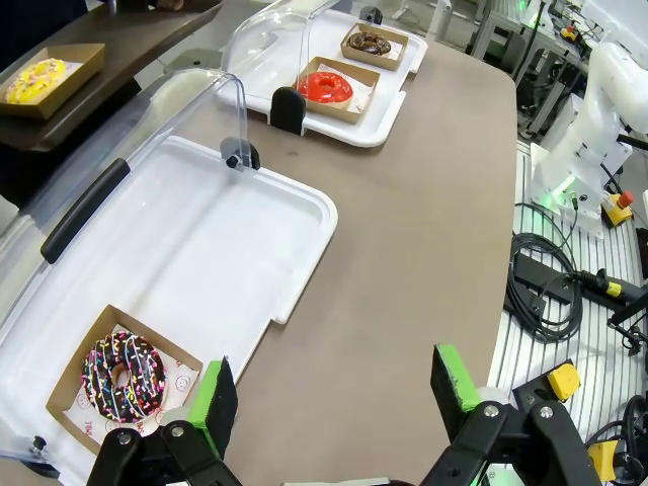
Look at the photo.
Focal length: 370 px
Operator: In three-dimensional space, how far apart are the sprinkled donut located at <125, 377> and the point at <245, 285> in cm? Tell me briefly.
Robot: Approximately 17.0 cm.
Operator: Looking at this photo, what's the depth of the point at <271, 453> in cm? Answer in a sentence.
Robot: It's roughly 32.6 cm from the lens.
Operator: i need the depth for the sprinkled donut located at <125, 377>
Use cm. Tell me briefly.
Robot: Somewhere near 30.7 cm.
